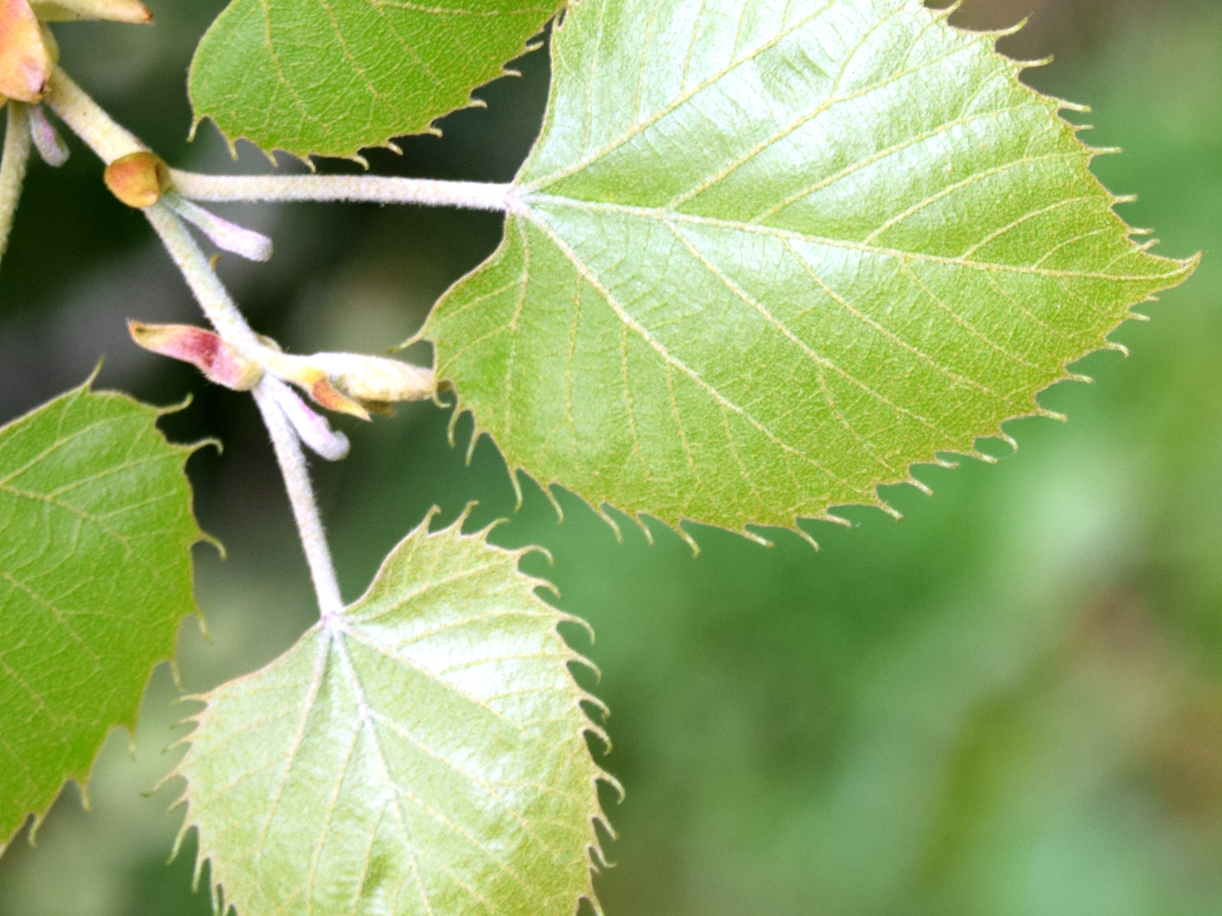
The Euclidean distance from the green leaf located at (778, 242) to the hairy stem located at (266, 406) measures 3.9 cm.
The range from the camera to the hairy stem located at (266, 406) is 20.4 cm.
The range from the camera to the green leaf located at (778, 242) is 20.0 cm.
